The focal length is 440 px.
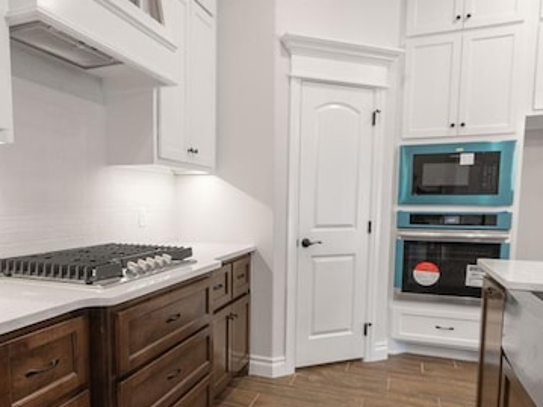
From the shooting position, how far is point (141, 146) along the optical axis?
234 cm

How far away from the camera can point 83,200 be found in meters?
2.24

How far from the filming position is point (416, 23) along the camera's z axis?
368 centimetres

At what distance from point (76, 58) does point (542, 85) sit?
3.21m

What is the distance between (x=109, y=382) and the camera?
1.38m

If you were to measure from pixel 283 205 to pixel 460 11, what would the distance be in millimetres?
1996

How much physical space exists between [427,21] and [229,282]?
8.36 ft

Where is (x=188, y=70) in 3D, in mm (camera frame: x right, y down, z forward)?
(-525, -808, 2709)

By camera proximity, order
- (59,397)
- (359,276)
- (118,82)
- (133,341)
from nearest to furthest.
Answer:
(59,397)
(133,341)
(118,82)
(359,276)

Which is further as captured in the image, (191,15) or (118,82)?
(191,15)

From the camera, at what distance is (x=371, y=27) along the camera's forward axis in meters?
3.49

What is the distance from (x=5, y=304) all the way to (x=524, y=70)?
3704mm

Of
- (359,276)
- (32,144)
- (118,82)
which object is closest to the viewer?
(32,144)

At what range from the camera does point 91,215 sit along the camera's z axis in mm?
2292

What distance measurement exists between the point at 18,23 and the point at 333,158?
2.29 meters

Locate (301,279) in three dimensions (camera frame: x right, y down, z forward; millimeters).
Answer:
(204, 560, 3198)

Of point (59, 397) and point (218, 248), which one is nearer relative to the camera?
point (59, 397)

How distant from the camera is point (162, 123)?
7.90 feet

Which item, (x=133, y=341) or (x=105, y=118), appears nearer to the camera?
(x=133, y=341)

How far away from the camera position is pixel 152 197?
9.43 feet

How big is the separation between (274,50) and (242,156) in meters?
0.73

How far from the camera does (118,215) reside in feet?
8.26

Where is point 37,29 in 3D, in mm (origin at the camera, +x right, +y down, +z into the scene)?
(-854, -628, 1538)
